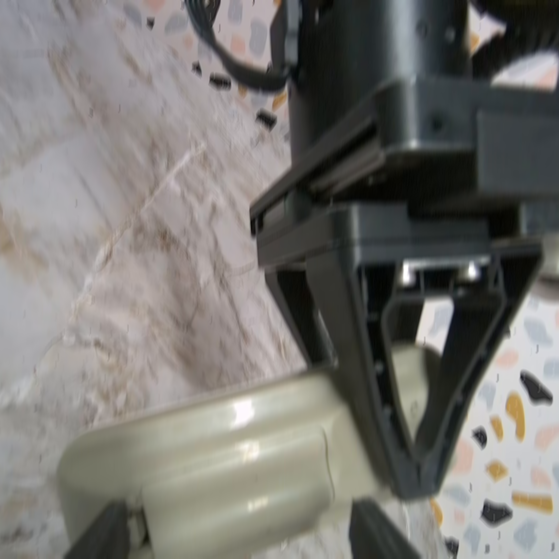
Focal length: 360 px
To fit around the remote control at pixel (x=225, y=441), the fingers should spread 0.047 metres.
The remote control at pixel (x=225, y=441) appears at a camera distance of 0.102 metres.
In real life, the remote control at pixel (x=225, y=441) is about 0.087 metres long.
